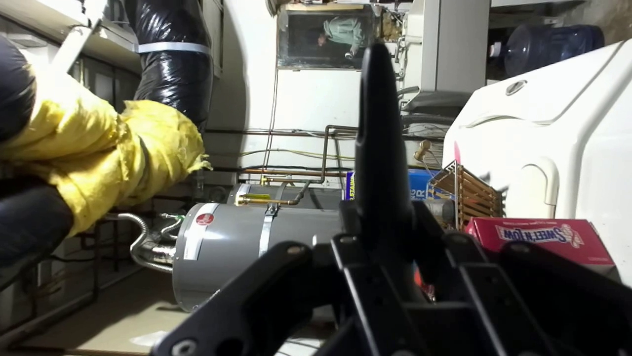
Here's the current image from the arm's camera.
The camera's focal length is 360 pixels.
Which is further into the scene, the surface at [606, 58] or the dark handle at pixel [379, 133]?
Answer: The surface at [606, 58].
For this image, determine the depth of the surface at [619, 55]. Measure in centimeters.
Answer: The surface at [619, 55] sits about 51.1 centimeters away.
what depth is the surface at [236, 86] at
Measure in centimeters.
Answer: I'd say 248.6 centimeters.
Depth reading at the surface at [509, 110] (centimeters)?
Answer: I'd say 77.6 centimeters.
